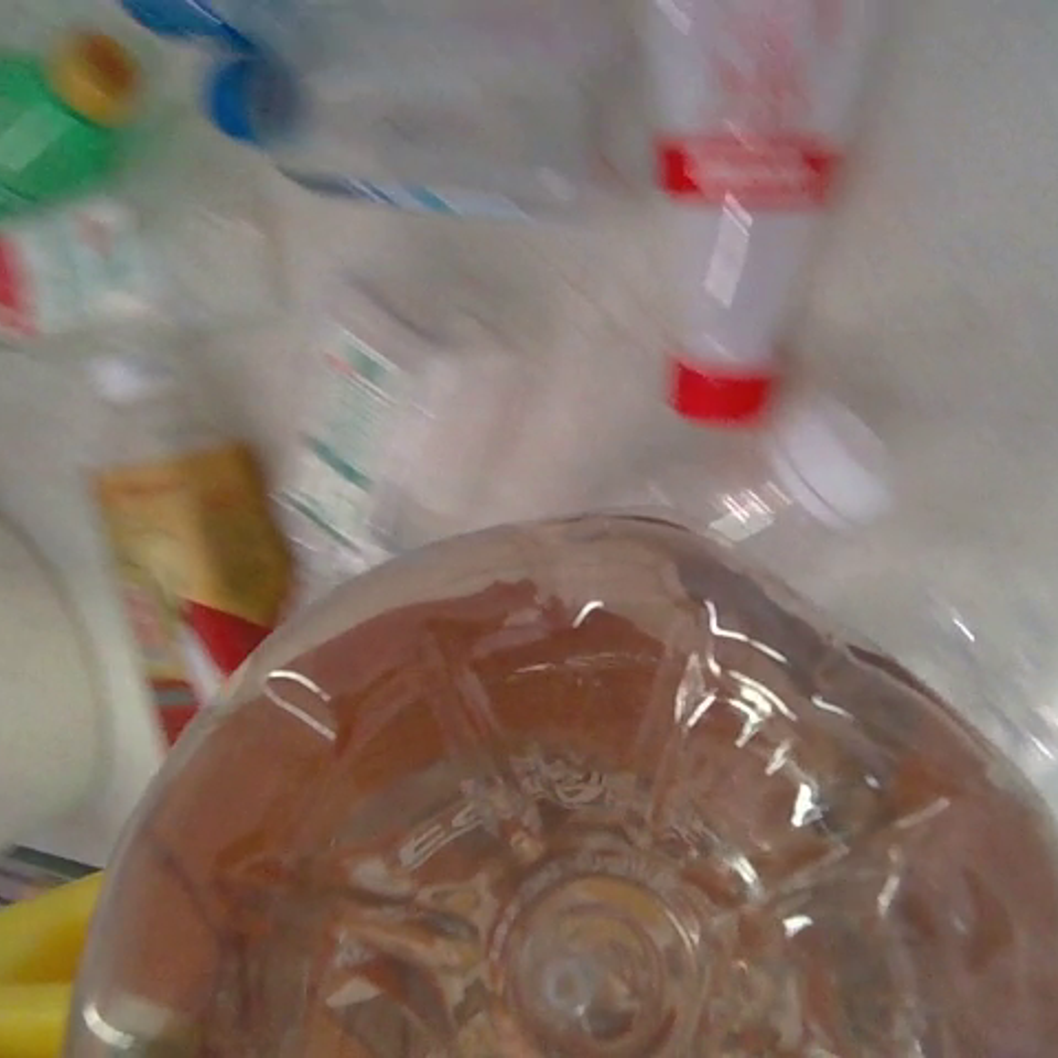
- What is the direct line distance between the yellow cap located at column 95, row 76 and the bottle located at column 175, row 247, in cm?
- It's about 7.8 centimeters.
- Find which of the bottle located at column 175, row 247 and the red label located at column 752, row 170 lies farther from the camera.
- the bottle
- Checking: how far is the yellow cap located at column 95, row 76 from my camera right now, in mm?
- It's roughly 328 millimeters from the lens.
